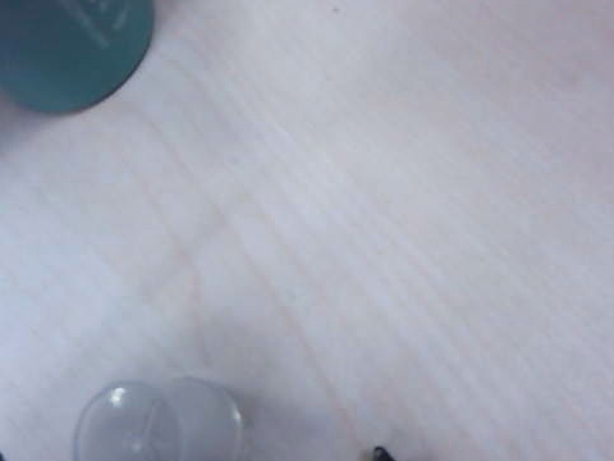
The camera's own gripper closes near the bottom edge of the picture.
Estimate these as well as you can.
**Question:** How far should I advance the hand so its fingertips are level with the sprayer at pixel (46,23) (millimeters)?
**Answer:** Close to 58mm.

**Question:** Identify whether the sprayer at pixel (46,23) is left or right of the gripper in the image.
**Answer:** The sprayer at pixel (46,23)? left.

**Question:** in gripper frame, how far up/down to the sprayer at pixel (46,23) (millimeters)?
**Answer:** Go 56mm up.

